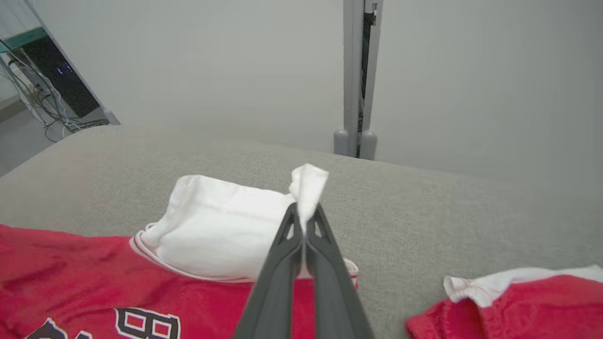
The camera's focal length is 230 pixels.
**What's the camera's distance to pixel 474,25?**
27.0 cm

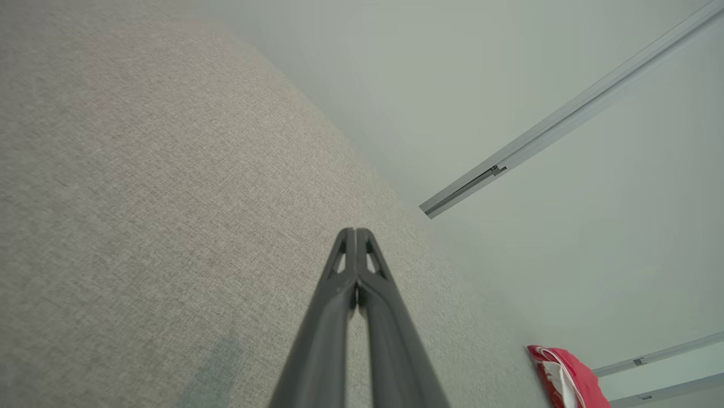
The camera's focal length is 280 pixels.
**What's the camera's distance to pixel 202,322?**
14.5 cm

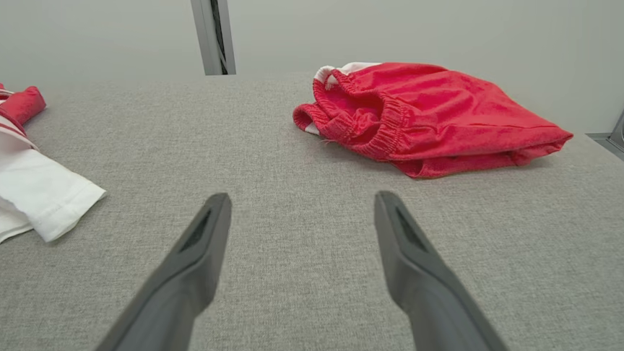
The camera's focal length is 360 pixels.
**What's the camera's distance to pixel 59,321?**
17.9 cm

